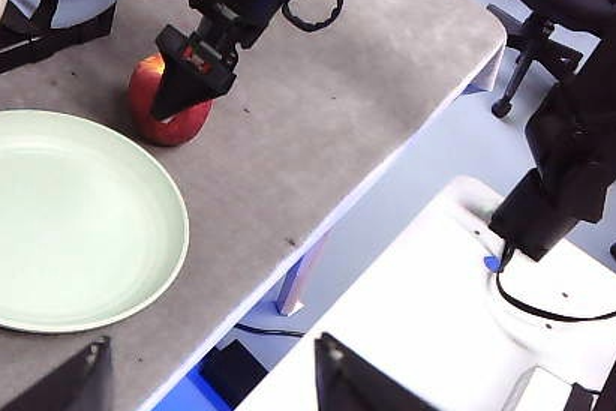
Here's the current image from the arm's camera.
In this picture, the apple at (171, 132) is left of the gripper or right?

Left

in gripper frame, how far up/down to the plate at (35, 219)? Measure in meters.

0.100 meters down

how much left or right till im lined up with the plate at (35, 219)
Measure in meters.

0.129 meters left

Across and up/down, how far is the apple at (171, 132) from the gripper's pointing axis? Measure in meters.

0.036 meters left; 0.058 meters down

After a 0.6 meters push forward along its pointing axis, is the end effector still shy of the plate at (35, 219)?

No

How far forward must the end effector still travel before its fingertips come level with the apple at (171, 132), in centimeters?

43.9 centimeters

